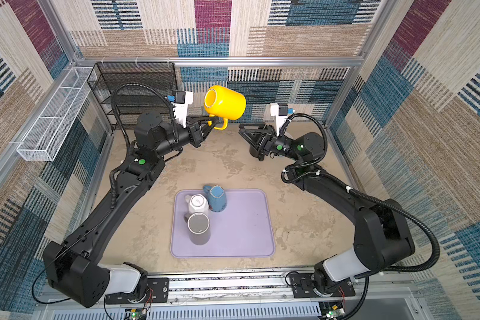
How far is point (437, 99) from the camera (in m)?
0.66
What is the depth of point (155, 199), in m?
0.96
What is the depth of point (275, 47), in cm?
94.5
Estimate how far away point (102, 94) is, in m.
1.11
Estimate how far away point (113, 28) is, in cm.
86.4
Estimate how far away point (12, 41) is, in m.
0.66
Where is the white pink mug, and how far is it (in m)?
(198, 202), 0.832 m
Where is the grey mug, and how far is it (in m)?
(198, 223), 0.780 m
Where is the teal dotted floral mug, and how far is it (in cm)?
(216, 195), 85.3 cm
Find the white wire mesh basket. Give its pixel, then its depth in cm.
(43, 141), 71.6 cm
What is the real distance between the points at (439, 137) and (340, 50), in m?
0.50
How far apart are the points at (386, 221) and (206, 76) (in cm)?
84.3
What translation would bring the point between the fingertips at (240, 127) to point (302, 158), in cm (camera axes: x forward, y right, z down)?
-4.7, 16.8, 8.9
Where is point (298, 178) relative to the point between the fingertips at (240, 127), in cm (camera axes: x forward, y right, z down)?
-4.4, 15.6, 14.6
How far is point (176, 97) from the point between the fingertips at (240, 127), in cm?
21.9
